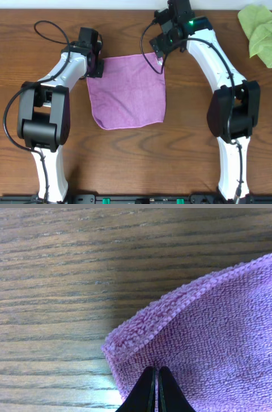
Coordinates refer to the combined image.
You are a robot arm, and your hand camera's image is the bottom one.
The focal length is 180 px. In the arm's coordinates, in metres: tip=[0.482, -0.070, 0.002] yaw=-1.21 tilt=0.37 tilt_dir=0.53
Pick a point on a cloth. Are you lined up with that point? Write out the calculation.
Cloth: pixel (245, 333)
Going straight down, the gripper lands at: (155, 368)
Offset right in the image ≈ 0.044 m
Offset up in the image ≈ 0.023 m
Image right, in the arm's axes = (cos(yaw), sin(yaw)) = (cos(-1.21), sin(-1.21)) = (0.353, -0.936)
Image up, in the arm's axes = (-sin(yaw), cos(yaw)) = (0.936, 0.353)
Move = offset right · image right + offset up · image up = 0.044 · (0.353, -0.936) + 0.023 · (0.936, 0.353) = (0.037, -0.033) m
Goal = tip + move = (0.482, -0.070) + (0.037, -0.033) = (0.519, -0.103) m
Length of the move = √(0.037² + (-0.033)²) = 0.050 m
Lined up (within 0.02 m)? 0.050 ≥ 0.02, so no
